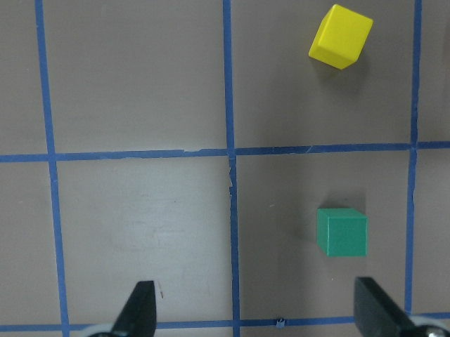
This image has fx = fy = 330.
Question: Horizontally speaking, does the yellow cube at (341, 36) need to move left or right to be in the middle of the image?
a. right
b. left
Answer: b.

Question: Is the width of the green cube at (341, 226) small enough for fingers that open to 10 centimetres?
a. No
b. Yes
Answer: b.

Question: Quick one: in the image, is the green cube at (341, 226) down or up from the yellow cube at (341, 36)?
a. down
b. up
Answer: a.

